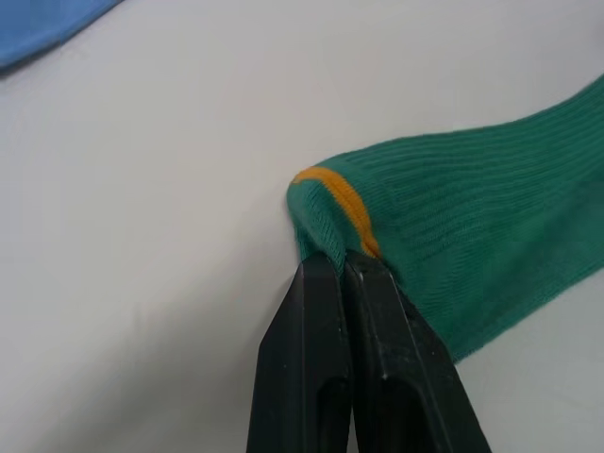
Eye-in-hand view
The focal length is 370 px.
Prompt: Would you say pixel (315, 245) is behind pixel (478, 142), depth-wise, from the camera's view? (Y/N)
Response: N

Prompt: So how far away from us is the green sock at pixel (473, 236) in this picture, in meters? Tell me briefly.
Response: The depth is 0.11 metres.

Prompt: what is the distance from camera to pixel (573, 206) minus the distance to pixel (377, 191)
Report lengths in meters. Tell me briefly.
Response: Pixel (573, 206) is farther by 0.02 metres.

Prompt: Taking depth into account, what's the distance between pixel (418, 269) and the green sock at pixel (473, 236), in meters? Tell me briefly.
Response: roughly 0.02 metres

